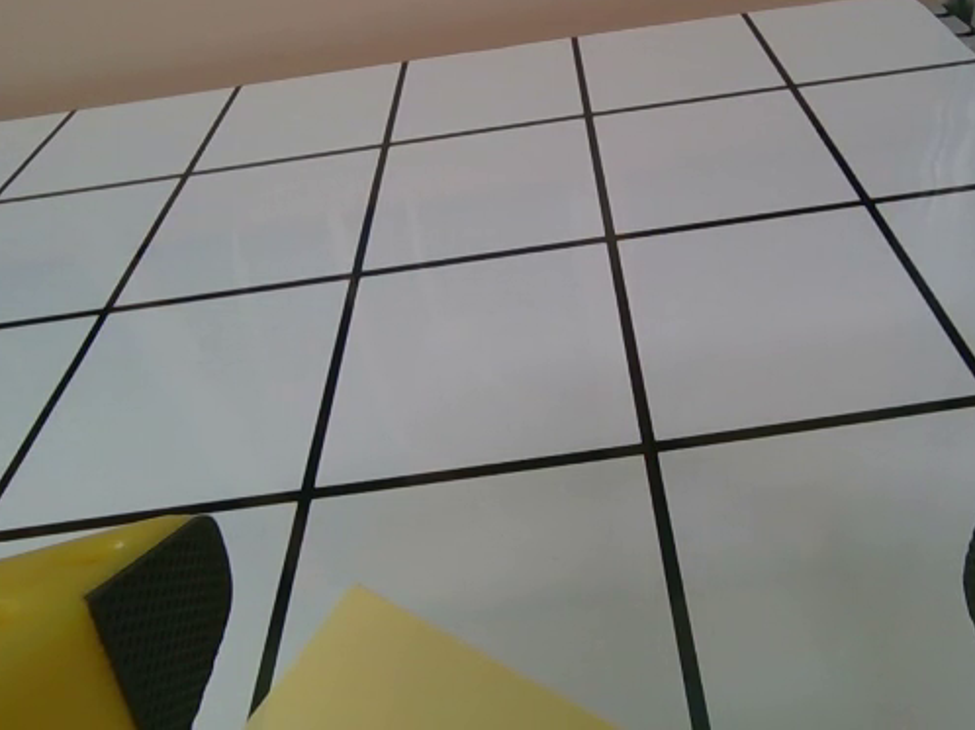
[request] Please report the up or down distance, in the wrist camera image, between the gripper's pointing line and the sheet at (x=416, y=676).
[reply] down by 9.3cm
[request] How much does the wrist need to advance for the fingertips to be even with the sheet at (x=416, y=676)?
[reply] around 5.0cm
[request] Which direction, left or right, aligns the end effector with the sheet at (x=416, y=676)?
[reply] left
